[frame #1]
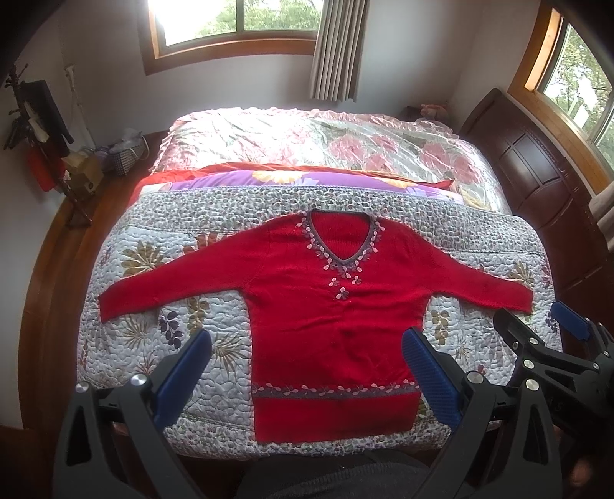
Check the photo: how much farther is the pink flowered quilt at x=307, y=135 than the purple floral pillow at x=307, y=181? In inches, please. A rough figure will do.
20 in, approximately.

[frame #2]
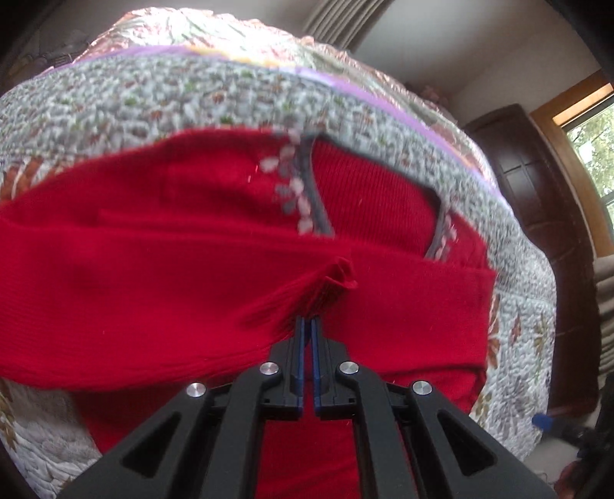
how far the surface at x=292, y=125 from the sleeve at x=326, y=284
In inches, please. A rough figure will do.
Around 5 in.

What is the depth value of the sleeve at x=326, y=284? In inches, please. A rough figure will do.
6 in.

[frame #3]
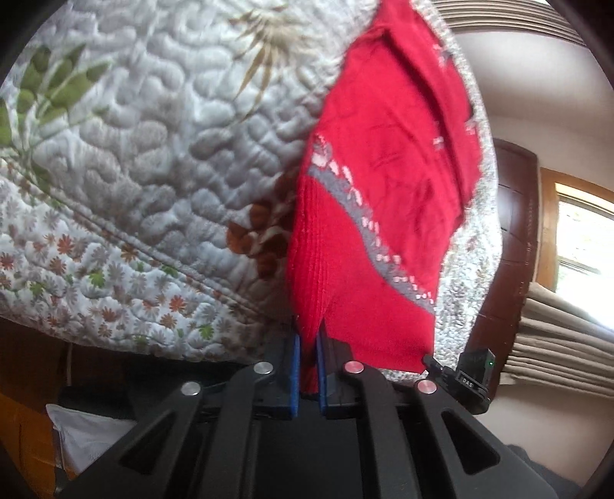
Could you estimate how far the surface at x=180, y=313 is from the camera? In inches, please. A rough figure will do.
The surface at x=180, y=313 sits about 6 in away.

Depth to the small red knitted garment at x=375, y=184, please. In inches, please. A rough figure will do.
It's roughly 9 in from the lens.

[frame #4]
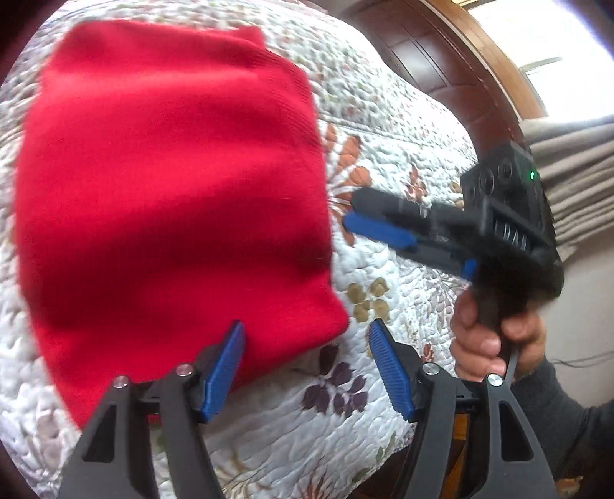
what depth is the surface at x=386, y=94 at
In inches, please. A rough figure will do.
11 in or so.

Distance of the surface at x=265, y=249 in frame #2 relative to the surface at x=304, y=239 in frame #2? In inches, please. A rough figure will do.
Around 1 in.

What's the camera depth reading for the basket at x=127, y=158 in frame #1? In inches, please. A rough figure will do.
About 62 in from the camera.

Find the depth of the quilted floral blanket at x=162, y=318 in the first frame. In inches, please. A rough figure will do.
19 in or so.

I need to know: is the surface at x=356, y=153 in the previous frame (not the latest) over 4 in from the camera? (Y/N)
Y

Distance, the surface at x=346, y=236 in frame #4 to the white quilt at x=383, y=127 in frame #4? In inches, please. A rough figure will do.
About 8 in apart.

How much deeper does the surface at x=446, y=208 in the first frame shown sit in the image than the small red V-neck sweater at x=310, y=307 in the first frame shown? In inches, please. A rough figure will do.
That's about 4 in.

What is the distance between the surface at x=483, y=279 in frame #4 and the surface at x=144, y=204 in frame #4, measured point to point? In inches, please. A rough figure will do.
That's roughly 9 in.

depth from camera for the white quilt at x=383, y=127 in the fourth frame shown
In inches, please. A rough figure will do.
That's 11 in.

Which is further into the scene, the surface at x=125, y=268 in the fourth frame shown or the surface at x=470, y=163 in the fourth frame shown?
The surface at x=470, y=163 in the fourth frame shown, by depth.

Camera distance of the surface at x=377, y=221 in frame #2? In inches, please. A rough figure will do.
About 8 in from the camera.

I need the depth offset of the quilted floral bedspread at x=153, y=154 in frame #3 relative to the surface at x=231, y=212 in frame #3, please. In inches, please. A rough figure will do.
My estimate is -2 in.

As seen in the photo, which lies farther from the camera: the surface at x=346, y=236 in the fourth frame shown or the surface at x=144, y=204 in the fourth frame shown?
Probably the surface at x=346, y=236 in the fourth frame shown.

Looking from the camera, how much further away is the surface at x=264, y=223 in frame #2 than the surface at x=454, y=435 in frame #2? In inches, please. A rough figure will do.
By about 4 in.

